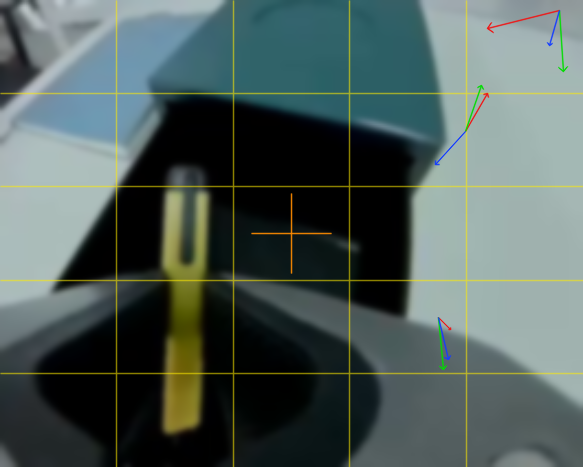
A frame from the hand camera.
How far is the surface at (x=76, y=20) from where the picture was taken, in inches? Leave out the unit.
21.4
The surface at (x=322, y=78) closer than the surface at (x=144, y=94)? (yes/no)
yes
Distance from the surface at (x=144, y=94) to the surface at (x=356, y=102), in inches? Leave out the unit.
6.8
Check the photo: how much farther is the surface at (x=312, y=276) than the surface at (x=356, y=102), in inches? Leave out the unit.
1.8
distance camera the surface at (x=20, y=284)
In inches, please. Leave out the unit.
5.6
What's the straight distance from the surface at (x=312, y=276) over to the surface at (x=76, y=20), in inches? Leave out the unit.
35.6
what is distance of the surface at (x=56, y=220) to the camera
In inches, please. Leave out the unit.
6.5
